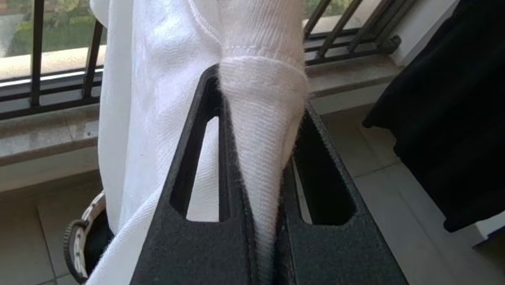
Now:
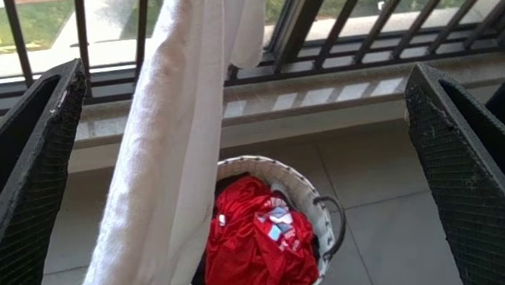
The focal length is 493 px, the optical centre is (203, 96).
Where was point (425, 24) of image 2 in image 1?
[314, 31]
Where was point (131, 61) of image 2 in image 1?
[26, 75]
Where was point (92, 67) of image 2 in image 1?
out of view
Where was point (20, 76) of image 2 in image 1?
out of view
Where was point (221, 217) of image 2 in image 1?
hidden
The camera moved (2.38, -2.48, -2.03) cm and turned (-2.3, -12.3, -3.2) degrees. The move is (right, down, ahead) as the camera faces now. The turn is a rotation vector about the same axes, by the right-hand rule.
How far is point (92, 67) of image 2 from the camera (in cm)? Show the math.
Match in image 1: out of view, so can't triangulate
Depth ≈ 123.5 cm
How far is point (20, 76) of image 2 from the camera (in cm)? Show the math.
Match in image 1: out of view, so can't triangulate
Depth ≈ 118.7 cm
